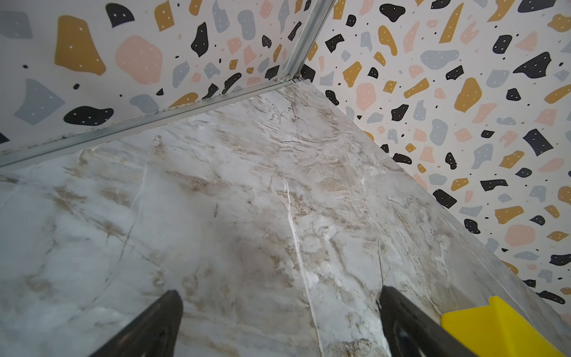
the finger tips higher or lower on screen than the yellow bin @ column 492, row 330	Higher.
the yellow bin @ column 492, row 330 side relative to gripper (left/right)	Right.
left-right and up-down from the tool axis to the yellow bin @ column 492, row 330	9.9 in to the right; 6.3 in down.
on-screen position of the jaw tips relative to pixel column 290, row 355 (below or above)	Above.
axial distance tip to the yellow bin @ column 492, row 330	3.0 in.
